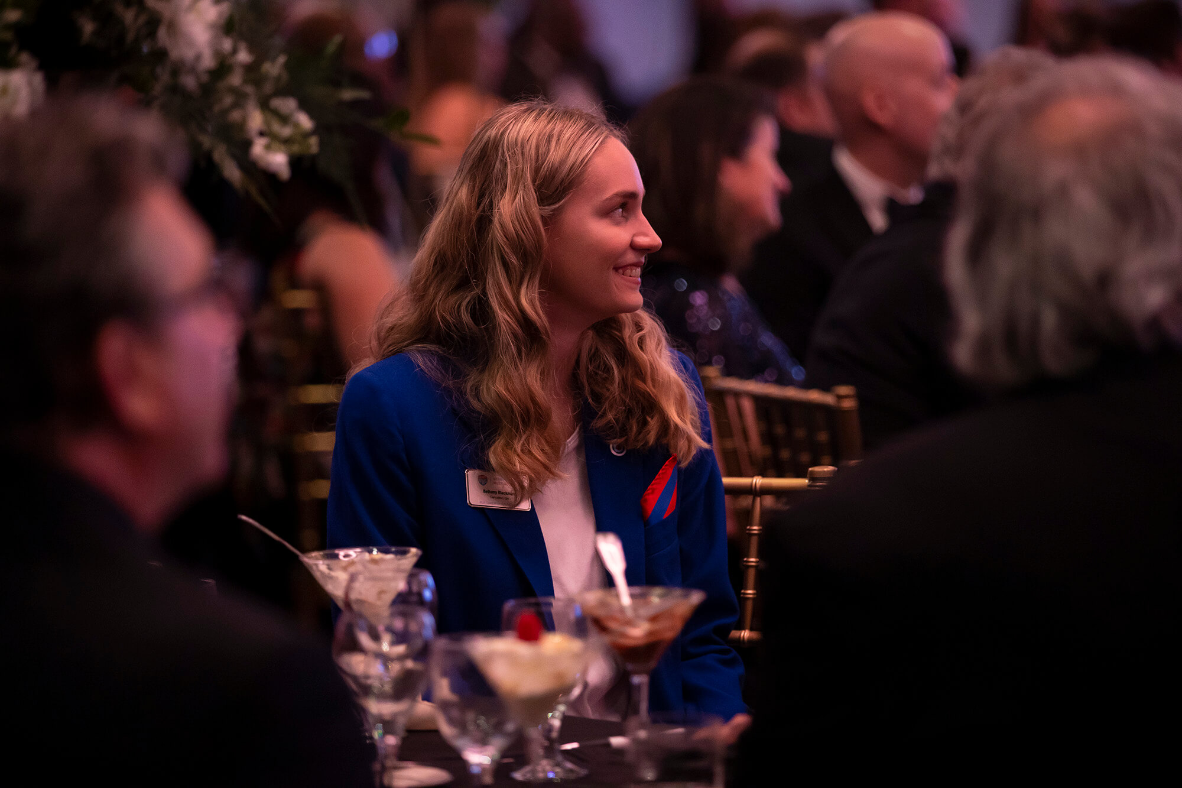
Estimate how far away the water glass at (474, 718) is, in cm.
347.6
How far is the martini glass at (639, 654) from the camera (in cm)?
353.0
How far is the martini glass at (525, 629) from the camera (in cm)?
354.5
